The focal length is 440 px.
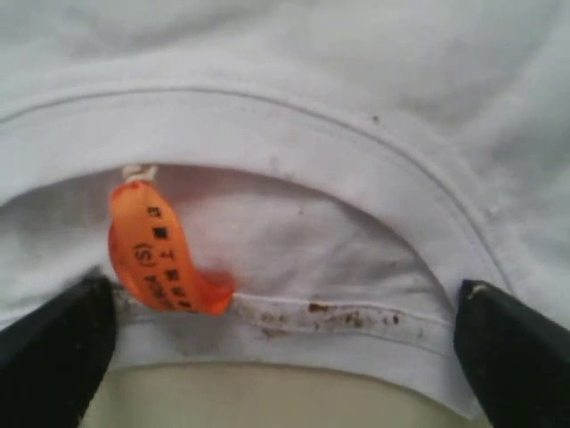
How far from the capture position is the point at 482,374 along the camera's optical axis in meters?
0.11

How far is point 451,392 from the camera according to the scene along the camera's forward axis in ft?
0.42

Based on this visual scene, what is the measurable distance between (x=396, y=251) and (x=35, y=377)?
3.37 inches

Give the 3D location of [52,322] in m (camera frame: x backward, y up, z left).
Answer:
(-0.091, -0.026, 0.047)

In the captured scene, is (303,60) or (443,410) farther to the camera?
(443,410)

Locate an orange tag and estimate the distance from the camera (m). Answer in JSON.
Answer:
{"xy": [151, 250], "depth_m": 0.094}

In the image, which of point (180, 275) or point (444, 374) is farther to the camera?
point (444, 374)

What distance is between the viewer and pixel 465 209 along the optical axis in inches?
4.49

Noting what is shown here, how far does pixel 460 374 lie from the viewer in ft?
0.41

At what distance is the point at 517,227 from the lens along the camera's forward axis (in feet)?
0.39

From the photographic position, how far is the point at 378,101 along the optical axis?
109 millimetres

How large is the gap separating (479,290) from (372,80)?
58 mm

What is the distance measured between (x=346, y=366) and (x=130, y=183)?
3.14 inches

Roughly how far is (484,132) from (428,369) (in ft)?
0.22

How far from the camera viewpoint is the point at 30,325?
9.0 cm

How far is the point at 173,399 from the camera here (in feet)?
0.44

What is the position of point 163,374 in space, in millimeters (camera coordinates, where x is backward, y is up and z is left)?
(-132, -54, 36)
